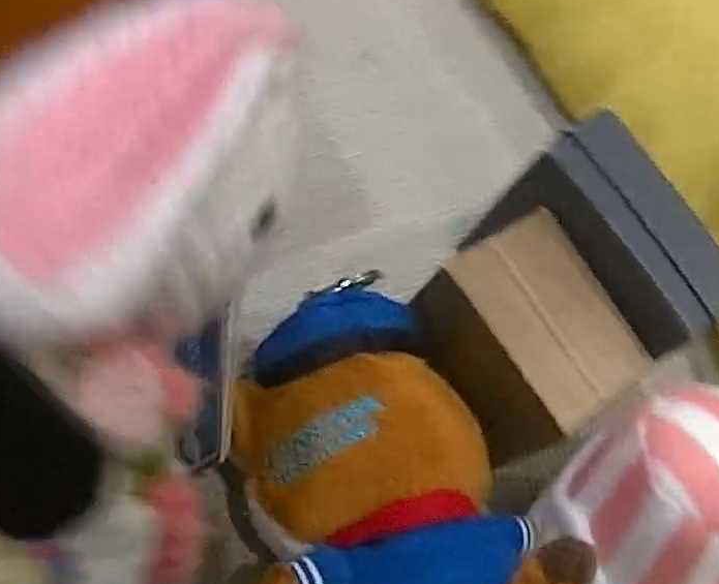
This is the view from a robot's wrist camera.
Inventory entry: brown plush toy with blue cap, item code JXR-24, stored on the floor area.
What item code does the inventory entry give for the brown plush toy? JXR-24
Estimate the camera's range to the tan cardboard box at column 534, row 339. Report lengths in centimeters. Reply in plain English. I'd say 21.3 cm.
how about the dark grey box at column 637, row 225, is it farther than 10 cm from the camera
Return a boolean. true
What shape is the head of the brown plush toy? It is rounded, like a ball.
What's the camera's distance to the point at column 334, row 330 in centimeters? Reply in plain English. About 20.5 cm.
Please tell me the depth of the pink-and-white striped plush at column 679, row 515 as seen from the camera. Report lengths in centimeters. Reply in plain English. About 16.7 cm.
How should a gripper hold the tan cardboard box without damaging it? Grip opposite sides gently, without crushing
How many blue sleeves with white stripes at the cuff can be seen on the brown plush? Two
